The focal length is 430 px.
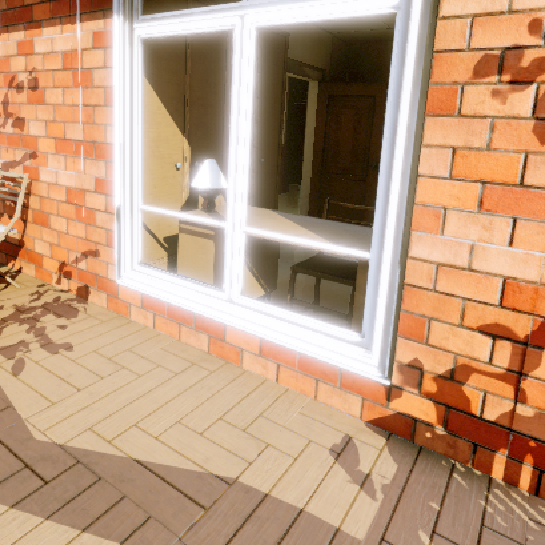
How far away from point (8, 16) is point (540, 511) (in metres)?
4.56

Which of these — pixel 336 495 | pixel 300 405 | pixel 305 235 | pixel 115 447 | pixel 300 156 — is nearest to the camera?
pixel 336 495

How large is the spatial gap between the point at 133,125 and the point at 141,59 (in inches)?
17.0

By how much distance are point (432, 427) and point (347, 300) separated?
1735mm

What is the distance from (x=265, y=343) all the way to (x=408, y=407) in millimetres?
801

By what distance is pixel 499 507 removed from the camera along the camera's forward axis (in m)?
1.87

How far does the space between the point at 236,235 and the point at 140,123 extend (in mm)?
1038

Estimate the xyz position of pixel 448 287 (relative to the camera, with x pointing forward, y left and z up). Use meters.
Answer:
(1.89, -0.75, -0.05)

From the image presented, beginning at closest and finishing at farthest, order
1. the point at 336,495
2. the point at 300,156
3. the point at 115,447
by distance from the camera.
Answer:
the point at 336,495
the point at 115,447
the point at 300,156

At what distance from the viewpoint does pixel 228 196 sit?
2442 mm

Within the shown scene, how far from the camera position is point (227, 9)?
6.98ft

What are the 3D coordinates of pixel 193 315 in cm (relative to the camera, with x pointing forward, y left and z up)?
(277, 51, -25)

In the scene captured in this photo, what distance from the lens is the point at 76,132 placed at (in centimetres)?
299

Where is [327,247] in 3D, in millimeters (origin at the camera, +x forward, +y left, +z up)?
(2189, -275, 143)

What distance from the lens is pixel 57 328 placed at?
2931 mm

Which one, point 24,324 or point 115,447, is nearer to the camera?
point 115,447

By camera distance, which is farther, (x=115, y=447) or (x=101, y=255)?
(x=101, y=255)

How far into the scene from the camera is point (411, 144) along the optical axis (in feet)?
5.89

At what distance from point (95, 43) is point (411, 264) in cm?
249

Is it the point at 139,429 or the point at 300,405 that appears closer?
the point at 139,429

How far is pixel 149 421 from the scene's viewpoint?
215cm

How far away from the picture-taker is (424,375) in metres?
2.05

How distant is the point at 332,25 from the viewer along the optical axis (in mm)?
5291
